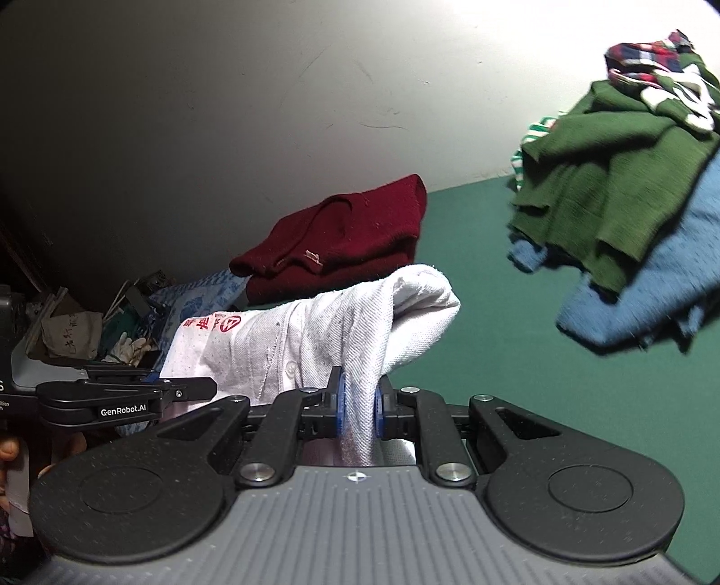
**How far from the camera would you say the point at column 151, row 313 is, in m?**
Approximately 0.74 m

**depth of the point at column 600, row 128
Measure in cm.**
Approximately 23 cm

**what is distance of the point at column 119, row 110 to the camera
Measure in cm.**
Approximately 56 cm

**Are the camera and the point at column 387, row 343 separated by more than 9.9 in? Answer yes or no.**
No

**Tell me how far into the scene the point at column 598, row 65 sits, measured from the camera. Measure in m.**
Approximately 0.30 m

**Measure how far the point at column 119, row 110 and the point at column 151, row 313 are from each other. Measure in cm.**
Approximately 53 cm

